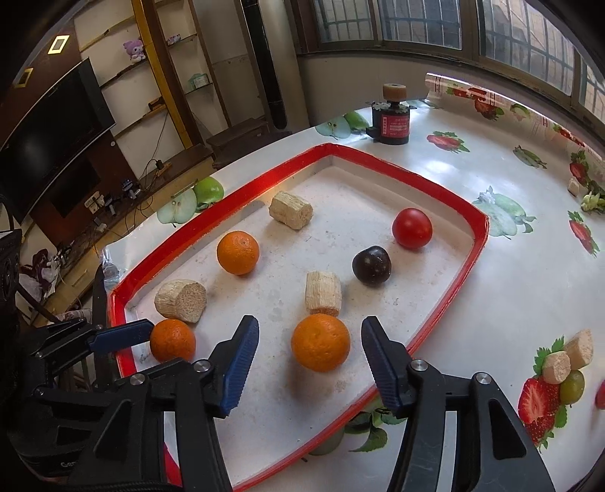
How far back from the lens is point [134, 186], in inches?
About 51.7 in.
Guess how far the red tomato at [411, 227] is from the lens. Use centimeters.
About 16.2 cm.
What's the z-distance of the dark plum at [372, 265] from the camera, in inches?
About 6.0 in.
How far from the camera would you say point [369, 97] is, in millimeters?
About 1295 mm.
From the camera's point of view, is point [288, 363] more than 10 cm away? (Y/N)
Y.
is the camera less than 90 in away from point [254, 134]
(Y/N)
Y.
